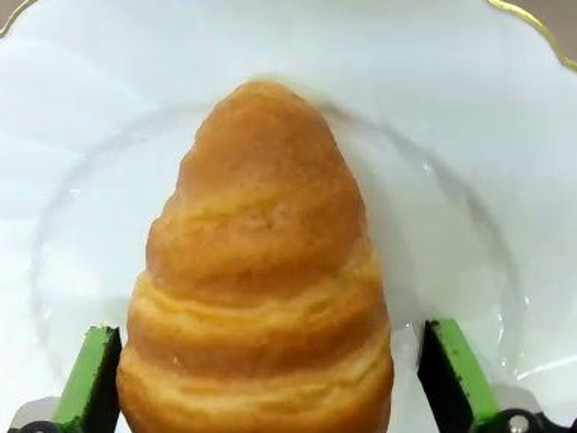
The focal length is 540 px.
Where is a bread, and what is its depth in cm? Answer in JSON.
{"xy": [260, 313], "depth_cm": 10.5}
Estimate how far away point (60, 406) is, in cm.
10.5
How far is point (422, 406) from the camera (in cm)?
14.3
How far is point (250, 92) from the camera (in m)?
0.11
